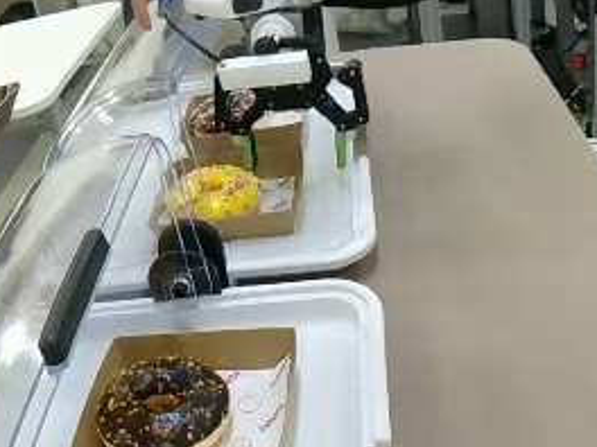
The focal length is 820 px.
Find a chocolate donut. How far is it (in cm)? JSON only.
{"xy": [163, 409], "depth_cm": 55.4}
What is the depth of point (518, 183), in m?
0.763
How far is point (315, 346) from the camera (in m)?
0.609
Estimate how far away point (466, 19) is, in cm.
324.4
